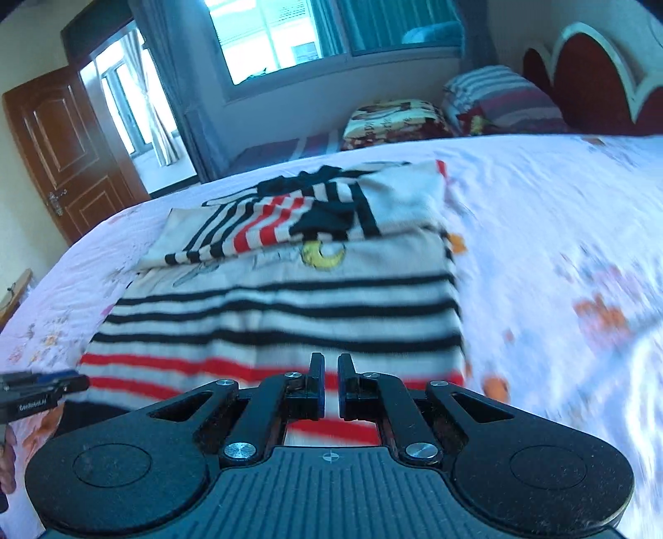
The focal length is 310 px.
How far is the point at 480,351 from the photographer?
213 mm

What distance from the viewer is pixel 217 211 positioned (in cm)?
49.2

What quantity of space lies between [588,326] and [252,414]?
0.267 metres

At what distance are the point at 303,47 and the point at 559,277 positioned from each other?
2147 mm

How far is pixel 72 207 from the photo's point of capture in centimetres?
159.3

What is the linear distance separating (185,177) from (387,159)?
3450 mm

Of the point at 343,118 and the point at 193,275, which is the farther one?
the point at 343,118

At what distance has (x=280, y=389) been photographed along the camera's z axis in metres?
0.085

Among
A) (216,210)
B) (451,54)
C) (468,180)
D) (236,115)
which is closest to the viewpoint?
(468,180)

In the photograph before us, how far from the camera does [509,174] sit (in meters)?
0.403

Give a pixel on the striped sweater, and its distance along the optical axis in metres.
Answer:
(281, 307), 0.290 metres

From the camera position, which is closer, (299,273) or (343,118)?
(299,273)

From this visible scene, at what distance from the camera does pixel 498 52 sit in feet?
4.302

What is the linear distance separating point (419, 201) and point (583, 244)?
0.208 m

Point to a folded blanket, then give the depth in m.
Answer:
[394,120], 1.229 m

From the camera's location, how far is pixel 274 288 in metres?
0.317

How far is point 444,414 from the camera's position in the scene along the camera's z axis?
0.234 ft

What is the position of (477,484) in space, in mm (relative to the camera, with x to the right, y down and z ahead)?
(27, 36, 43)

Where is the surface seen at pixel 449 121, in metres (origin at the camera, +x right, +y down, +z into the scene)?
(0.606, -0.852, 1.351)
